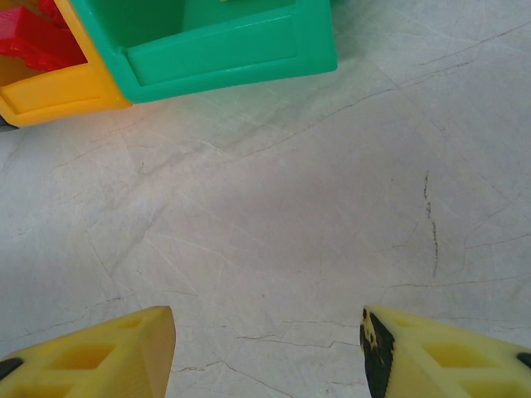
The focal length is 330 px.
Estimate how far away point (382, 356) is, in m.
0.076
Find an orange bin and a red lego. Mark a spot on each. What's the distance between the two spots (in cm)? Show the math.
Orange bin: pixel (36, 97), depth ≈ 21.4 cm
Red lego: pixel (46, 47), depth ≈ 20.0 cm
Offset across the image ≈ 3.1 cm
Depth offset = 21.4 - 20.0 = 1.4 cm
Distance = sqrt(offset across the image^2 + depth offset^2) = sqrt(3.1^2 + 1.4^2) = 3.4 cm
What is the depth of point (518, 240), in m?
0.124
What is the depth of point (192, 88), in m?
0.168
